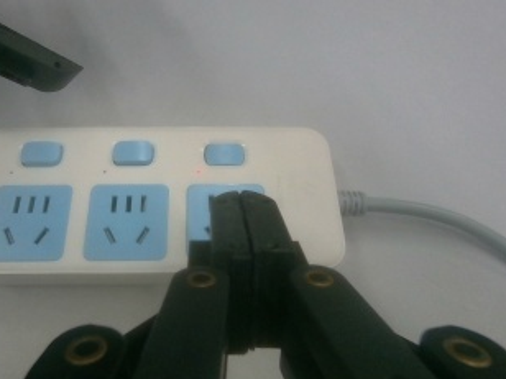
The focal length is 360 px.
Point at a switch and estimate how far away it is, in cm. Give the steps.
Pixel: (224, 153)
Edge pixels: (204, 154), (245, 154)
Apparent size = 245 - 204 = 41 px
Real size: about 1.9 cm
Distance from the camera = focal length * real size / apparent size = 360 * 1.9 / 41 = 16.7 cm
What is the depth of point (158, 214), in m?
0.153
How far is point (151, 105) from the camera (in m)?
0.212
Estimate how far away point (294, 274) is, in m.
0.073
